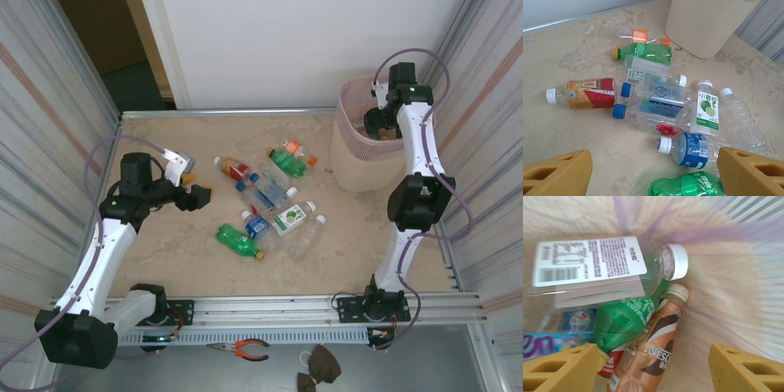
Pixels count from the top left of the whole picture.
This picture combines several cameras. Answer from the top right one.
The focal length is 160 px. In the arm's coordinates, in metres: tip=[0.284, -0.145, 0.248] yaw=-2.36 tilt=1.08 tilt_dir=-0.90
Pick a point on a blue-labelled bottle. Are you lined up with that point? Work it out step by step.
Blue-labelled bottle: pixel (688, 149)
Where the gripper would land if it went straight down: (626, 190)
Error right in the image ~ 0.102 m
Error up in the image ~ 0.063 m
Image right, in the arm's axes = (cos(yaw), sin(yaw)) = (cos(-2.36), sin(-2.36)) = (-0.710, -0.704)
Image up, in the arm's axes = (-sin(yaw), cos(yaw)) = (0.704, -0.710)
Move = error right * image right + error up * image up = 0.102 * (-0.710, -0.704) + 0.063 * (0.704, -0.710) = (-0.028, -0.117) m
Goal = tip + move = (0.284, -0.145) + (-0.028, -0.117) = (0.256, -0.262) m
Length of the move = sqrt((-0.028)**2 + (-0.117)**2) = 0.120 m
Lined up (within 0.02 m)? 0.120 >= 0.02, so no
